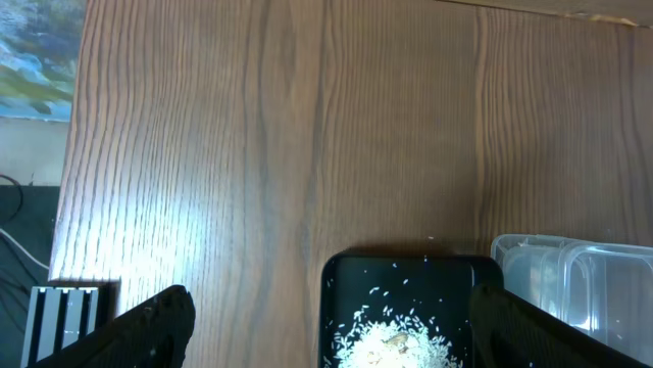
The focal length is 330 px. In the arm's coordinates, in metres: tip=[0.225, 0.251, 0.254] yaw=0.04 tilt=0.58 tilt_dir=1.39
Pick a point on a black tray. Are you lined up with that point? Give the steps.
Black tray: pixel (443, 277)
Spot straight below the gripper: (292, 243)
Error right in the image ≈ 0.169 m
Error up in the image ≈ -0.038 m
Image right, in the arm's axes = (cos(yaw), sin(yaw)) = (cos(0.04), sin(0.04)) = (0.999, 0.040)
Image up, in the arm's axes = (-sin(yaw), cos(yaw)) = (-0.040, 0.999)
Move = error right * image right + error up * image up = 0.169 * (0.999, 0.040) + (-0.038) * (-0.040, 0.999) = (0.170, -0.031) m
Goal = tip + move = (0.225, 0.251) + (0.170, -0.031) = (0.395, 0.220) m
Length of the move = sqrt(0.170^2 + (-0.031)^2) = 0.173 m
Lined up (within 0.02 m)? 0.173 >= 0.02, so no
